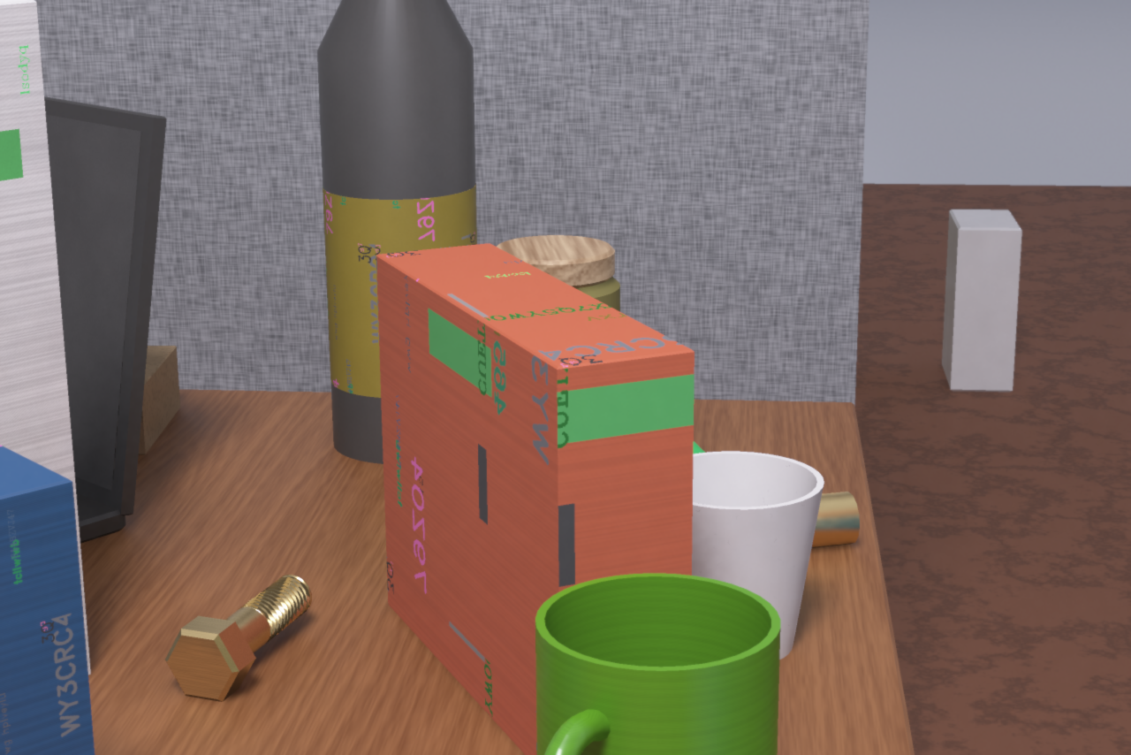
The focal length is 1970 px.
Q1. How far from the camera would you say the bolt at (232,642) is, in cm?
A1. Close to 83.6 centimeters.

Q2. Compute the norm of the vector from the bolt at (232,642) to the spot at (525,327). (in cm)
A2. Just about 19.5 centimeters.

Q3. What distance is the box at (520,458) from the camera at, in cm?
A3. Roughly 75.4 centimeters from the viewpoint.

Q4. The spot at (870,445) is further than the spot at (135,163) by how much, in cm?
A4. 218.3 centimeters farther.

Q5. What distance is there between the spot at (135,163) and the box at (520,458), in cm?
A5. Roughly 35.8 centimeters.

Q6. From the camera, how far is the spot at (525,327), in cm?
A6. The camera is 76.4 centimeters from the spot at (525,327).

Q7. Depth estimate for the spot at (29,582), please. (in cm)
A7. About 60.2 centimeters from the camera.

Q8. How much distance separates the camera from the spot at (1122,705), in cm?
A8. 227.1 centimeters from the camera.

